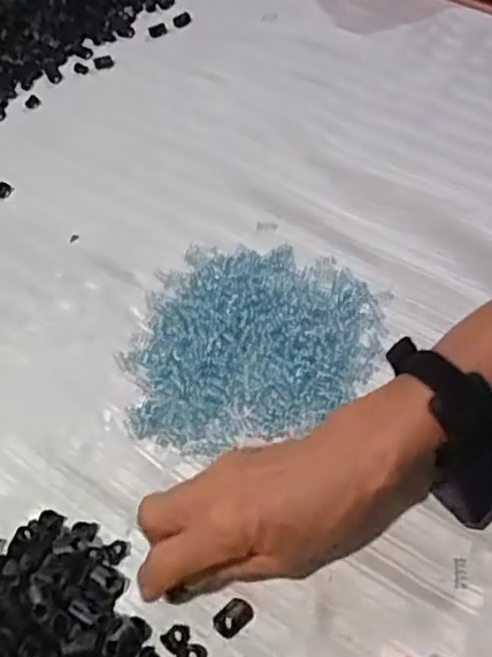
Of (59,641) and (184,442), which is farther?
(184,442)

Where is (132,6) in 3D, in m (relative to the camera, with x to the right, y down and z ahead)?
(-0.130, -0.370, 0.742)

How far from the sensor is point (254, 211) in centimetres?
55.5

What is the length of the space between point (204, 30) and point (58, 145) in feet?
0.710

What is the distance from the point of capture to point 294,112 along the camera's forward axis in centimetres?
61.7

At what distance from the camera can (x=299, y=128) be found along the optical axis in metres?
0.608

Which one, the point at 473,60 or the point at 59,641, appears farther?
the point at 473,60

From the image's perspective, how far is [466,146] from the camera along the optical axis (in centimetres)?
58.0

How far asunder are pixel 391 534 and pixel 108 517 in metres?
0.177

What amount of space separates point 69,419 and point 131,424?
4.6cm

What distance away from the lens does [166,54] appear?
702 millimetres

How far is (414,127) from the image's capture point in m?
0.592

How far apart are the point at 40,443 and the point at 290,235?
24.2 cm

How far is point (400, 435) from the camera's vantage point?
362 millimetres

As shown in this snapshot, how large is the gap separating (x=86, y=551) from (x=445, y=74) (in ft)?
1.733

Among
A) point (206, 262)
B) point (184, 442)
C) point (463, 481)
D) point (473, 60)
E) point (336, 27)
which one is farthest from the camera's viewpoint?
point (336, 27)

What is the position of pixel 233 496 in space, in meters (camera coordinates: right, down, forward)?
(-0.005, 0.085, 0.353)

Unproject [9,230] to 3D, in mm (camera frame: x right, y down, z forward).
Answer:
(-201, -85, 582)

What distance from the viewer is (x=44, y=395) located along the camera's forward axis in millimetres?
492

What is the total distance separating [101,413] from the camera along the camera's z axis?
0.476 m

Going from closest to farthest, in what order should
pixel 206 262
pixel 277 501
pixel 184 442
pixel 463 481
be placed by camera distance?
pixel 277 501 < pixel 463 481 < pixel 184 442 < pixel 206 262

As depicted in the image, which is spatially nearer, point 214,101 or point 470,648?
point 470,648

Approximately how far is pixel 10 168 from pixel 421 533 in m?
0.474
